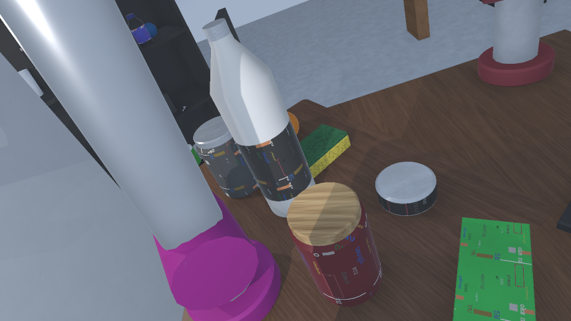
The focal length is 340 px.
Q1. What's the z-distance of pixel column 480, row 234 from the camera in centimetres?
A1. About 35.1cm.

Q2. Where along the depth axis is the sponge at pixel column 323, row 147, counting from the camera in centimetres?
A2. About 62.1cm.

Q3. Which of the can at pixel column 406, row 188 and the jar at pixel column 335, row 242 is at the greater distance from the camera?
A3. The can.

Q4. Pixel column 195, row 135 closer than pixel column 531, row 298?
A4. No.

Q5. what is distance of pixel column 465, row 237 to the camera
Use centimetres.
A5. About 35.4cm.

